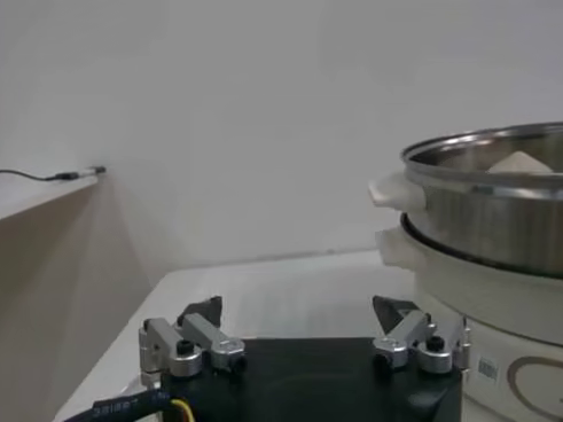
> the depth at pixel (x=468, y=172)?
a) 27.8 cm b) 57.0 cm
a
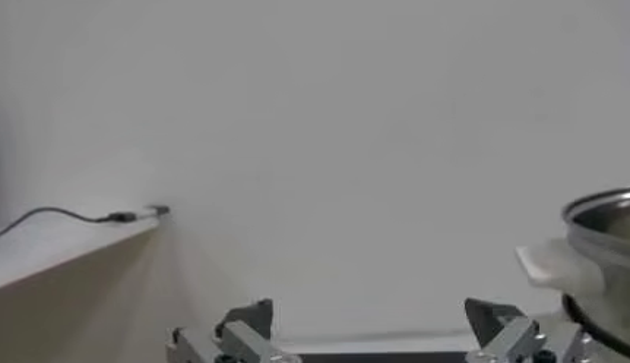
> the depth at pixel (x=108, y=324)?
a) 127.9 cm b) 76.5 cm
b
